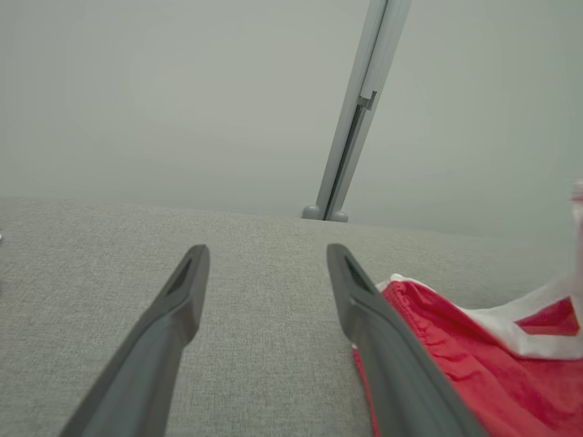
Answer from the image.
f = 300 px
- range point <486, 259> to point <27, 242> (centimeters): 49.3
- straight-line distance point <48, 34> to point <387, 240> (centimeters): 64.7
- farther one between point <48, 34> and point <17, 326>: point <48, 34>
